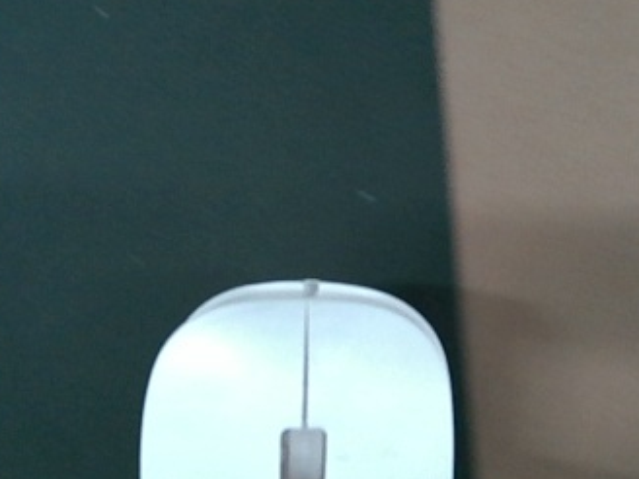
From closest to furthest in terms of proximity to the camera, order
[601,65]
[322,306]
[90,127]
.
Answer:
[322,306]
[601,65]
[90,127]

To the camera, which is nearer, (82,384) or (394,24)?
(394,24)

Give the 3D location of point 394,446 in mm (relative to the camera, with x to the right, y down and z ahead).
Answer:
(14, 37, 135)

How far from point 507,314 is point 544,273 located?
0.51 inches

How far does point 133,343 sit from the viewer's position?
0.193m

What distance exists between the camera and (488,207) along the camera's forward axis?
17.6cm

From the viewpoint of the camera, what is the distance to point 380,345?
0.134 metres

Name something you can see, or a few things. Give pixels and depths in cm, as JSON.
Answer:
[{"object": "white mouse", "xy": [300, 466], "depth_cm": 13.5}]

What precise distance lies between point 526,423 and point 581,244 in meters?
0.045

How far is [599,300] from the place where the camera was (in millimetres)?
173

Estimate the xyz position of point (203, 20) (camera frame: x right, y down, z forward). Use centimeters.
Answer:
(-2.8, -5.2, 18.3)

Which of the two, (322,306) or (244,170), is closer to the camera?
(322,306)

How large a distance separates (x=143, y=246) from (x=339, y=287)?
0.069 metres

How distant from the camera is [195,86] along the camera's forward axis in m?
0.185

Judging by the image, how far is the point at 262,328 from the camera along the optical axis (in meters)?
0.134

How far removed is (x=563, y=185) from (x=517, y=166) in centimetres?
1.2

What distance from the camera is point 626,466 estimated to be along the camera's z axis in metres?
0.175

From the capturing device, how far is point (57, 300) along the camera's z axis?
0.196 meters
